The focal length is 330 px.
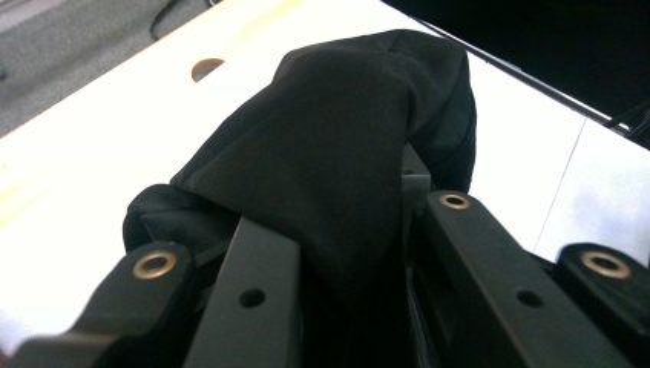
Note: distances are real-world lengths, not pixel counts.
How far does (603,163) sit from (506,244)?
0.448m

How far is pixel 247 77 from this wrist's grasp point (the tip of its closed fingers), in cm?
31.8

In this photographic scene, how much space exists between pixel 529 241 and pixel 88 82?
136.8 centimetres

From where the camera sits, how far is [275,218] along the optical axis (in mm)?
75

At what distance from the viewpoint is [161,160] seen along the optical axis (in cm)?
32.1

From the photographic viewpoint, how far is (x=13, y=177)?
0.295 m

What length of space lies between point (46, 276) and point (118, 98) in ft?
0.616

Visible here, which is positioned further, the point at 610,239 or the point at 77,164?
the point at 610,239

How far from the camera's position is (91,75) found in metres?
1.154

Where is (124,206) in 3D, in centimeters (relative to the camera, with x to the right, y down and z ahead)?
(-17.9, 2.0, 29.5)

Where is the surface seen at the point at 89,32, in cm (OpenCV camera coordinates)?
(-89.1, -57.2, 124.8)

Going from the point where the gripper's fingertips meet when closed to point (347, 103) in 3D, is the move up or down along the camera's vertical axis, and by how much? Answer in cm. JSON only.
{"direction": "up", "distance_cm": 1.8}

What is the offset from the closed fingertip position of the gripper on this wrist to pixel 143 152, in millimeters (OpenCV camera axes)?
(-182, -26, 215)

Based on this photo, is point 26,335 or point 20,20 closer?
point 26,335

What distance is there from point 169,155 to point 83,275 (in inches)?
4.90

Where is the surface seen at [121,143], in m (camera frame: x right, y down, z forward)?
(-0.200, -0.040, 0.325)

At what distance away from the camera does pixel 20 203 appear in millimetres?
284

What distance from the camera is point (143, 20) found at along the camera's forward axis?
1320 millimetres

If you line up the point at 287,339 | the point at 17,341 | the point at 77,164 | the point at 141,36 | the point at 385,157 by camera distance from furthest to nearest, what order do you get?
1. the point at 141,36
2. the point at 77,164
3. the point at 17,341
4. the point at 385,157
5. the point at 287,339

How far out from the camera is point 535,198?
1.187 ft

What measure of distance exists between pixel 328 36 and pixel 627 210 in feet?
1.339

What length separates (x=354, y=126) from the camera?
0.291 ft

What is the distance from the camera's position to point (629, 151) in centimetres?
40.7

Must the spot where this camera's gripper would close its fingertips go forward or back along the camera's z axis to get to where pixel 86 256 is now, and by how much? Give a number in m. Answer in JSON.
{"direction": "forward", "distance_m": 0.163}

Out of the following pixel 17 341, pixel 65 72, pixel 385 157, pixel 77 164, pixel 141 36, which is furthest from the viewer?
pixel 141 36

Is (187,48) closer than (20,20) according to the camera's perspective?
Yes

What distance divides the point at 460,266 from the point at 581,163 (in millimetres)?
437
